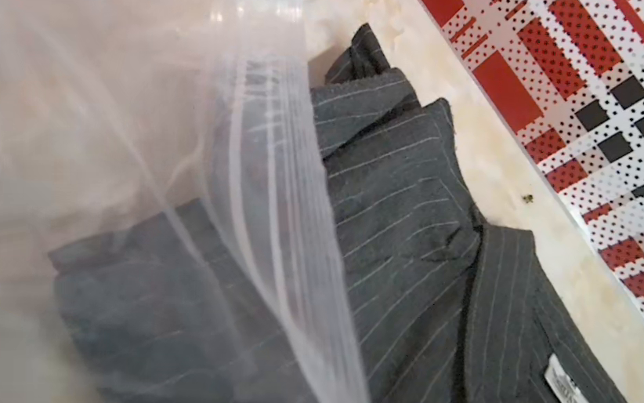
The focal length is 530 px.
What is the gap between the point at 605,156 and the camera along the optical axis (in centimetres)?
42.5

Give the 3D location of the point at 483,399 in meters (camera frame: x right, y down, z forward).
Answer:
(0.074, 0.082, 0.243)

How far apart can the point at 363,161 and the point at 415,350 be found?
8.3 cm

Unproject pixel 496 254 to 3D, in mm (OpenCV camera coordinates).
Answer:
(93, 25, 276)

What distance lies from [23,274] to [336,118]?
13.9cm

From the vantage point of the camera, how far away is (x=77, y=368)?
0.182m

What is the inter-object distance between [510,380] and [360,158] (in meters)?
0.122

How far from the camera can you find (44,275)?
7.33 inches

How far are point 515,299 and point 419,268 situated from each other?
2.29 inches

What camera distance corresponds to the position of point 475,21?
1.470 ft

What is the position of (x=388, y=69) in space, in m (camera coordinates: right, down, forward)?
(0.037, -0.069, 0.284)

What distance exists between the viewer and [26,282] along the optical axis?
0.183 meters

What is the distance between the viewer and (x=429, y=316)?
25.1 cm

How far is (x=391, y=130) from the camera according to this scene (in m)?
0.263

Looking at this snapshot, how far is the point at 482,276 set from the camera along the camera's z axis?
10.50 inches

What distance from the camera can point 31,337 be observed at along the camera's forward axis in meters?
0.178

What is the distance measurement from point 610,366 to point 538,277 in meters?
0.093

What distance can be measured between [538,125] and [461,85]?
0.394 feet
